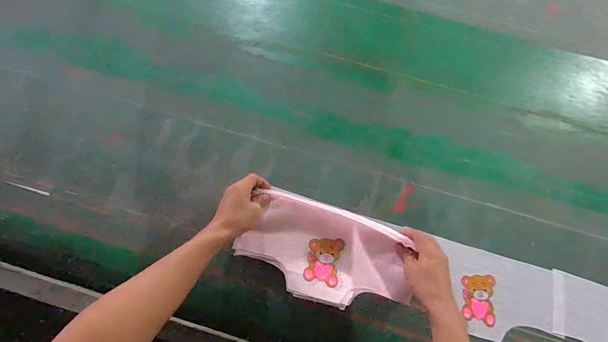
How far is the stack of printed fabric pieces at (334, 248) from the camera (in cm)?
55.8
